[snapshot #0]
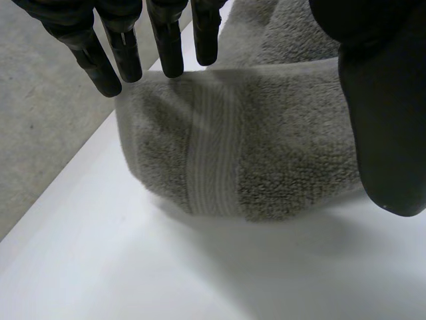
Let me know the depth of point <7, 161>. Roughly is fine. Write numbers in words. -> Fifty-two centimetres
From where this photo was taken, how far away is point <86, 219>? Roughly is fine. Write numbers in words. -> Forty centimetres
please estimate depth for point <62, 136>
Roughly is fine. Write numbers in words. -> Fifty-seven centimetres
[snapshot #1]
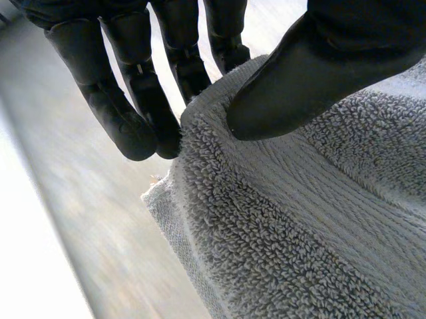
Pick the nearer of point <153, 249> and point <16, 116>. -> Point <153, 249>
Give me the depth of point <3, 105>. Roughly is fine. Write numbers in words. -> Seventy-one centimetres
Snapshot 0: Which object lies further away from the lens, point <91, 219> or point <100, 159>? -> Point <100, 159>
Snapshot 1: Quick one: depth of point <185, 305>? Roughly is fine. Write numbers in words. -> Forty-eight centimetres
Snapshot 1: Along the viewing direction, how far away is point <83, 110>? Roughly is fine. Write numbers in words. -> Sixty-seven centimetres
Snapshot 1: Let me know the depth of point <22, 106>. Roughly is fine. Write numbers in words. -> Seventy-one centimetres
